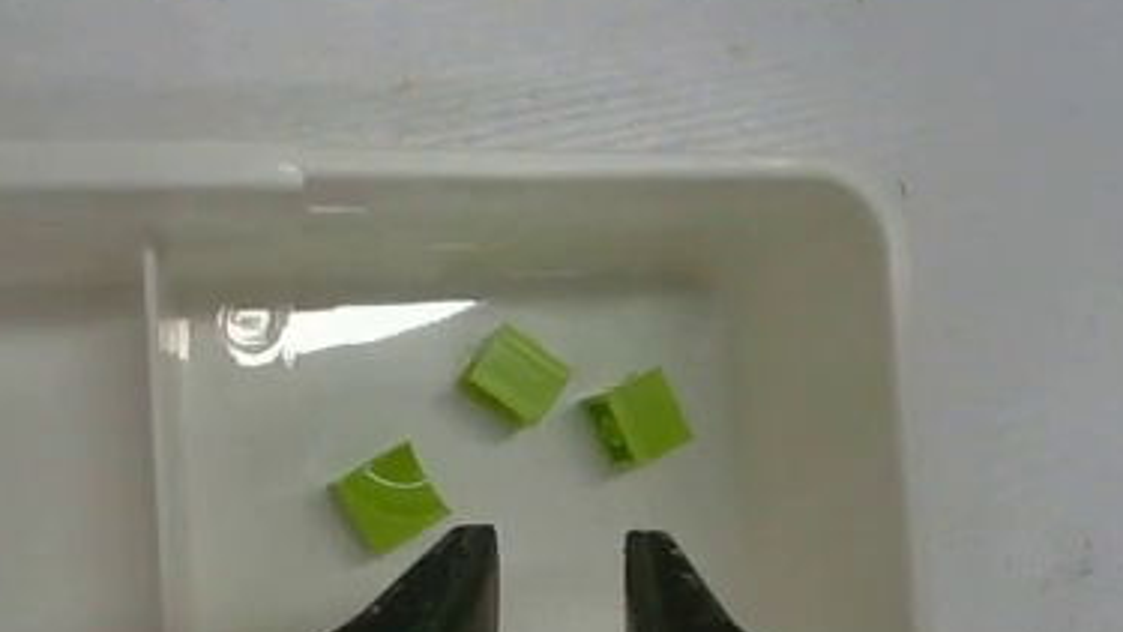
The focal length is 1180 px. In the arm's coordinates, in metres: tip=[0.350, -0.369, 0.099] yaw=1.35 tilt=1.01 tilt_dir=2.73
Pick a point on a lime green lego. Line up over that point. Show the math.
Lime green lego: pixel (390, 501)
Where the gripper would land: (470, 549)
Gap right in the picture: about -0.017 m
Gap up in the picture: about 0.010 m
Picture right, in the arm's axes = (cos(yaw), sin(yaw)) = (cos(1.35), sin(1.35)) = (0.219, 0.976)
Picture up, in the arm's axes = (-sin(yaw), cos(yaw)) = (-0.976, 0.219)
Move = gap right * picture right + gap up * picture up = -0.017 * (0.219, 0.976) + 0.010 * (-0.976, 0.219) = (-0.013, -0.014) m
New position = tip + move = (0.350, -0.369) + (-0.013, -0.014) = (0.337, -0.383) m
Length of the move = sqrt((-0.013)^2 + (-0.014)^2) = 0.019 m
Lined up to begin with (within 0.02 m)? 0.019 < 0.02, so yes
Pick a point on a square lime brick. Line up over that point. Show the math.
Square lime brick: pixel (636, 417)
Where the gripper would land: (470, 549)
Gap right in the picture: about 0.029 m
Gap up in the picture: about 0.025 m
Picture right, in the arm's axes = (cos(yaw), sin(yaw)) = (cos(1.35), sin(1.35)) = (0.219, 0.976)
Picture up, in the arm's axes = (-sin(yaw), cos(yaw)) = (-0.976, 0.219)
Move = gap right * picture right + gap up * picture up = 0.029 * (0.219, 0.976) + 0.025 * (-0.976, 0.219) = (-0.018, 0.034) m
New position = tip + move = (0.350, -0.369) + (-0.018, 0.034) = (0.332, -0.335) m
Length of the move = sqrt((-0.018)^2 + 0.034^2) = 0.038 m
Lined up to begin with (within 0.02 m)? 0.038 >= 0.02, so no
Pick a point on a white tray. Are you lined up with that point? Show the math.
White tray: pixel (10, 408)
Where the gripper would land: (470, 549)
Gap right in the picture: about -0.083 m
Gap up in the picture: about 0.026 m
Picture right, in the arm's axes = (cos(yaw), sin(yaw)) = (cos(1.35), sin(1.35)) = (0.219, 0.976)
Picture up, in the arm's axes = (-sin(yaw), cos(yaw)) = (-0.976, 0.219)
Move = gap right * picture right + gap up * picture up = -0.083 * (0.219, 0.976) + 0.026 * (-0.976, 0.219) = (-0.044, -0.075) m
New position = tip + move = (0.350, -0.369) + (-0.044, -0.075) = (0.306, -0.444) m
Length of the move = sqrt((-0.044)^2 + (-0.075)^2) = 0.087 m
Lined up (within 0.02 m)? 0.087 >= 0.02, so no
